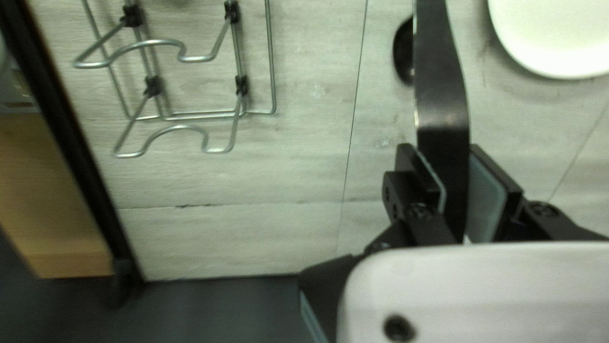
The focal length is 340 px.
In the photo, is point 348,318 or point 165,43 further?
point 165,43

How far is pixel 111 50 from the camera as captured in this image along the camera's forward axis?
335mm

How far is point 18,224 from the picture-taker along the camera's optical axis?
45.9cm

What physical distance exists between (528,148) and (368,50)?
0.260m

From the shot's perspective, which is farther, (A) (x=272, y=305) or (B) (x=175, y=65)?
(A) (x=272, y=305)

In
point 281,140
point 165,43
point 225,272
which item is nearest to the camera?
point 165,43

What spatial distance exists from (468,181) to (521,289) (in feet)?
0.247

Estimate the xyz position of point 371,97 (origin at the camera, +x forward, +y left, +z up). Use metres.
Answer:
(0.384, -0.077, 0.083)

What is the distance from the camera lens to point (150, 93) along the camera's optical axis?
350 millimetres

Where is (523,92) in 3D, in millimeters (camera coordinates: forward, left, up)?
(392, -254, 91)

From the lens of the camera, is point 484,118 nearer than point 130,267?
Yes

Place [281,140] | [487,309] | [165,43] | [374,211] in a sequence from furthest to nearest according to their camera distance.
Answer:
[374,211]
[281,140]
[165,43]
[487,309]

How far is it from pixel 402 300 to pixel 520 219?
72 millimetres

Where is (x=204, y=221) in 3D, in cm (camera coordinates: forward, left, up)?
(48.3, 13.8, -7.1)

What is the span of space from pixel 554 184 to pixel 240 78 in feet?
1.496

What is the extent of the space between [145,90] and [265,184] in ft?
0.591

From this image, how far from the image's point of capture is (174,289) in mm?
568

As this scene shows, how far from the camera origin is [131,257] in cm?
50.6

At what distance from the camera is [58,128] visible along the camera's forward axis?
363 mm

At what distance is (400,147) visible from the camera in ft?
0.509

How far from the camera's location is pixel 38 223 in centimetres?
45.9

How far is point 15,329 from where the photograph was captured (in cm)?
50.0

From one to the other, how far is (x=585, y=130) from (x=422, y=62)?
0.422 metres
